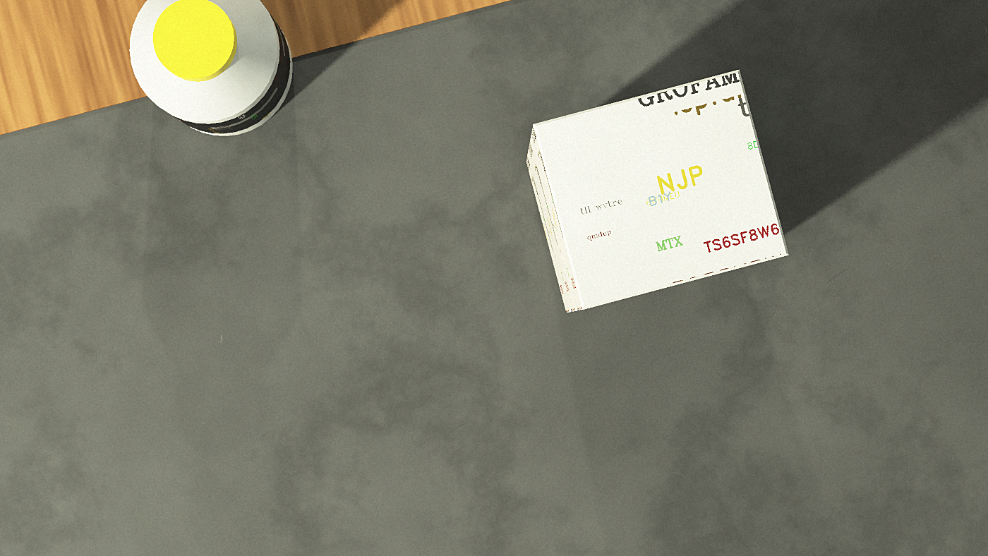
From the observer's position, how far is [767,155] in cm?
114.5

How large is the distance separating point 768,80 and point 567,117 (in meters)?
0.233

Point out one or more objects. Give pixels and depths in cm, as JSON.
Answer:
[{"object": "box", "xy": [653, 192], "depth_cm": 93.1}]

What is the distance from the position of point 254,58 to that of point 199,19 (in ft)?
0.109

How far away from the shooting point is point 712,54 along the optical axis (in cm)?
114.6

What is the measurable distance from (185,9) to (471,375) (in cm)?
20.9

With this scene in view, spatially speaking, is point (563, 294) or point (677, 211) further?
point (563, 294)

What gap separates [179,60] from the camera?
1027 millimetres

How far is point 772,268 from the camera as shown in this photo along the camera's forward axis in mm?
1144

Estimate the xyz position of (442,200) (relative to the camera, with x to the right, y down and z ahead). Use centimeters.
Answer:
(-2.1, -3.2, 114.5)

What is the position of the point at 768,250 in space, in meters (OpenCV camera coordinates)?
(0.092, -0.009, 0.931)

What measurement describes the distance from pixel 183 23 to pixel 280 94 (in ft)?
0.321

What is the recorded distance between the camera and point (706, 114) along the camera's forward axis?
3.056 ft

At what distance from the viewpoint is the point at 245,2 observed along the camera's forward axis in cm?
105.6

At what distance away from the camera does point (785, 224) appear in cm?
114.5

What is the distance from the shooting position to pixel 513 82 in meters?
1.146

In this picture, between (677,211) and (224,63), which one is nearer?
(677,211)
